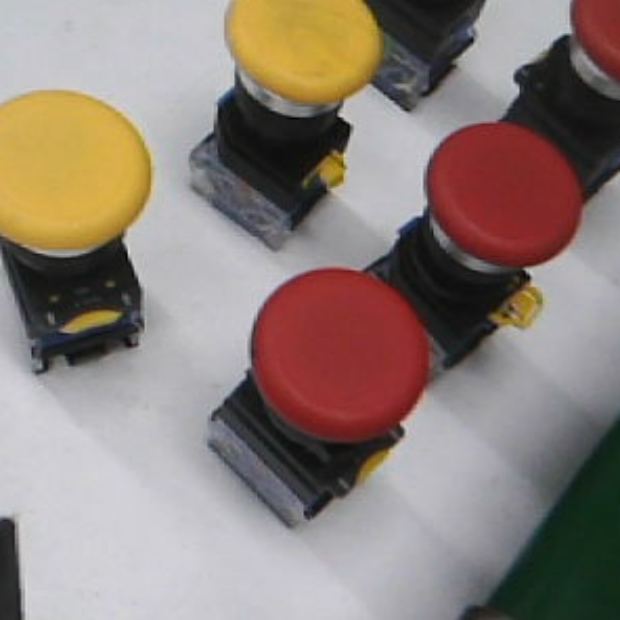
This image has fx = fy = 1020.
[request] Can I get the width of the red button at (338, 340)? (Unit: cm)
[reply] 3.7 cm
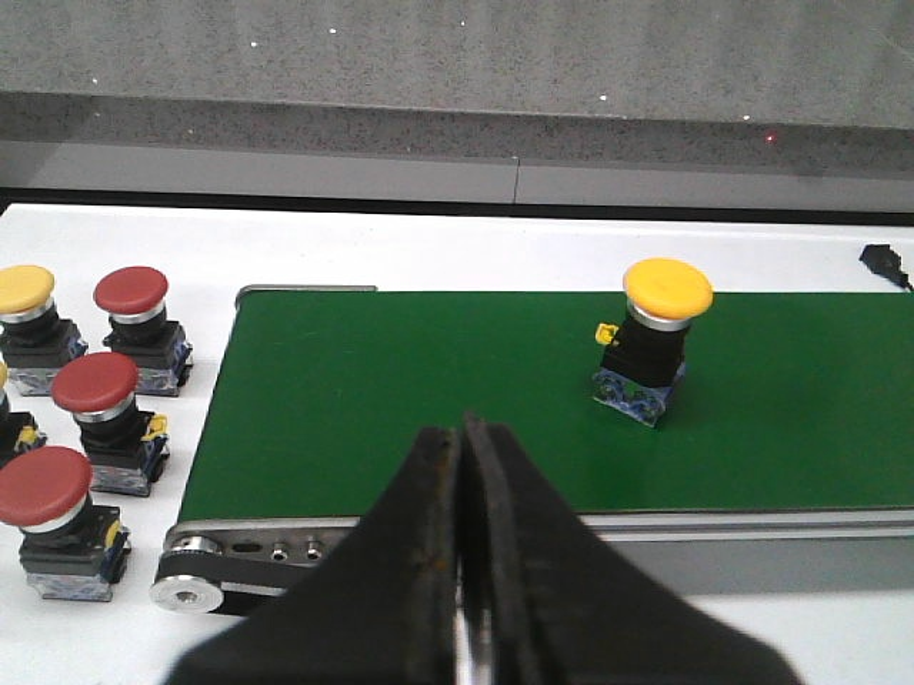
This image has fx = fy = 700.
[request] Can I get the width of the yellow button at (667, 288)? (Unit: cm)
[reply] 3.7 cm
